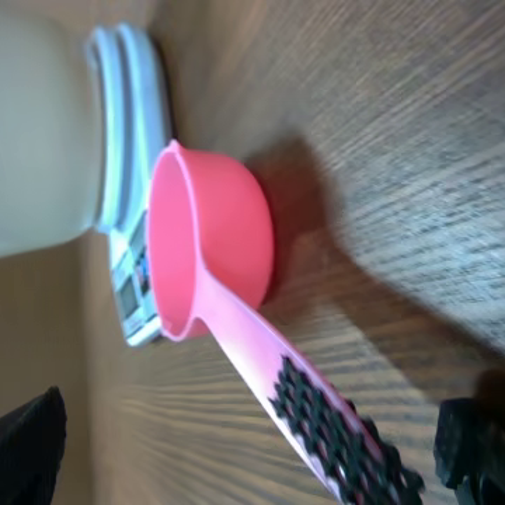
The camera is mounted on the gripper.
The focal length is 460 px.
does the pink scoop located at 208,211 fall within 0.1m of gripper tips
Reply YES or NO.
YES.

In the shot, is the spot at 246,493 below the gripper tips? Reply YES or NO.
YES.

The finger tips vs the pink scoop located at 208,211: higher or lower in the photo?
Lower.

